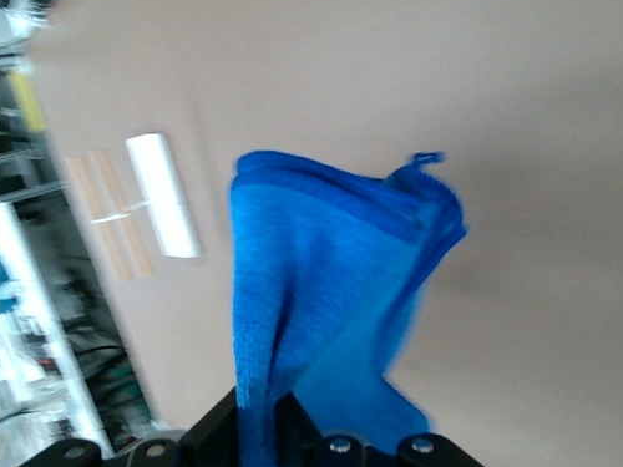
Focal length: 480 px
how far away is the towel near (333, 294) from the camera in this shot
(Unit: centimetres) 13.7
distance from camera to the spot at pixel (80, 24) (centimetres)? 91.4
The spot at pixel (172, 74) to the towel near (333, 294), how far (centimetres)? 70.9
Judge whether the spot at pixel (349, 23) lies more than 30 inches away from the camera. no
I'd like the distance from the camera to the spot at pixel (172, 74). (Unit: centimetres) 75.2
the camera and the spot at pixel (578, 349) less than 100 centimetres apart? yes
